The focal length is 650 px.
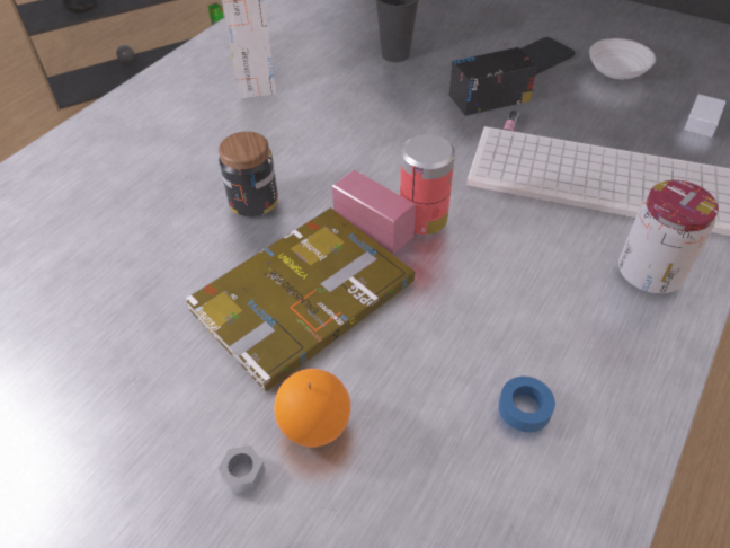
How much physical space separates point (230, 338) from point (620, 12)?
101.2 cm

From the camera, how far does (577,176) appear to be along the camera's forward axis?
3.035 ft

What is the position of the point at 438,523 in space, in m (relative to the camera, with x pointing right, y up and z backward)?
(0.070, -0.236, -0.624)

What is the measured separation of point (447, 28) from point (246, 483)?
3.080 feet

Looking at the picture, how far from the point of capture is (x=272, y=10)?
1291 millimetres

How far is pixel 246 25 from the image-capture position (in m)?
0.996

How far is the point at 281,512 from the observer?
2.075ft

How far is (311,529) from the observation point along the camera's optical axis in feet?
2.039

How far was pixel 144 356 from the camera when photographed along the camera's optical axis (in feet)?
2.466

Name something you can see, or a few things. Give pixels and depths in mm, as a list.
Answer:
- block (375, 210): 819 mm
- cup (397, 21): 1091 mm
- box (245, 16): 985 mm
- jar (248, 174): 838 mm

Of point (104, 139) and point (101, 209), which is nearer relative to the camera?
point (101, 209)

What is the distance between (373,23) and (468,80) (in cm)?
34.3

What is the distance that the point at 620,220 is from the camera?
888mm

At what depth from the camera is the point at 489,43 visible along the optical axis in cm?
119.5

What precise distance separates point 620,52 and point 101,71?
2000mm

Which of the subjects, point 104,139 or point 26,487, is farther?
point 104,139

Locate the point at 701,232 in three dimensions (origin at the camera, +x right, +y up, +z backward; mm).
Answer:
(371, 46, -725)

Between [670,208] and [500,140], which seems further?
[500,140]
